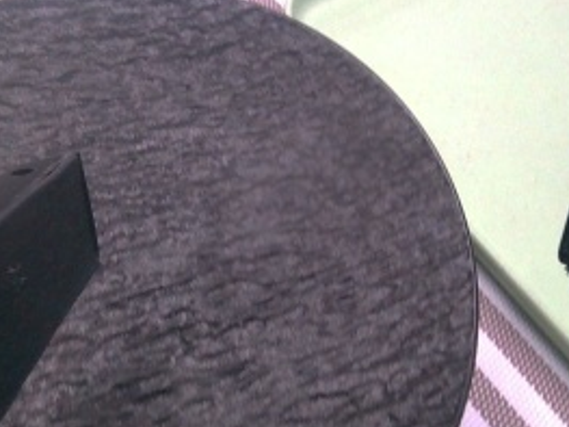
- checking depth order, the point at <18, 50> or the point at <561, 1> nearer the camera?
= point at <18, 50>
- checking depth order, the point at <37, 289> or the point at <53, 44> nearer the camera?
= point at <37, 289>
- checking depth order, the point at <81, 220> or the point at <16, 61> nearer the camera?
= point at <81, 220>
